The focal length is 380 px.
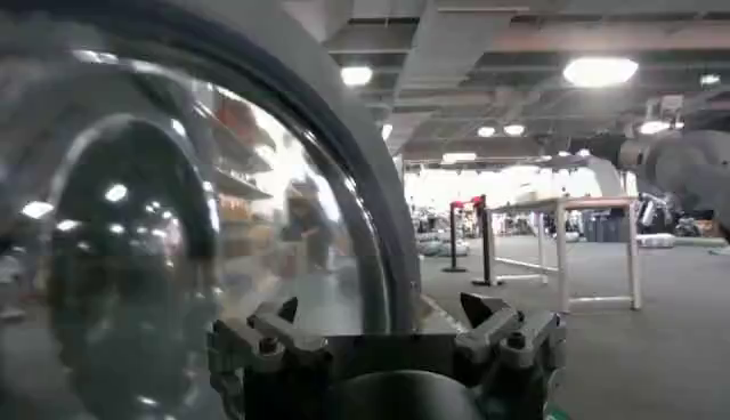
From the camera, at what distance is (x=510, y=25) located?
6.084 meters

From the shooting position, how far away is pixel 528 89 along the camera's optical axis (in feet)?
25.300

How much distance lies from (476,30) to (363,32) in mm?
1809

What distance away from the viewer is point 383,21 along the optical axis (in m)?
5.926

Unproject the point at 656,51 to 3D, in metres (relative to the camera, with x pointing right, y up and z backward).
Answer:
(4.871, 2.730, -6.266)

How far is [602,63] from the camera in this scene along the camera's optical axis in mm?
6648

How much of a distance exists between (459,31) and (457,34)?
9.8 centimetres

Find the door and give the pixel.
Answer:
[136,228]

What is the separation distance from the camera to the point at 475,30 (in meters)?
5.148

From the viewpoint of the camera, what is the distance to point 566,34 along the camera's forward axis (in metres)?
6.123

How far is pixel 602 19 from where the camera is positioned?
612.7 cm

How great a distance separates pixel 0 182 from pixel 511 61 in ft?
25.423

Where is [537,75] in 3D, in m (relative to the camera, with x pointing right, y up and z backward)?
(3.418, 2.761, -7.449)

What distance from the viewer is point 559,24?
610.3 centimetres
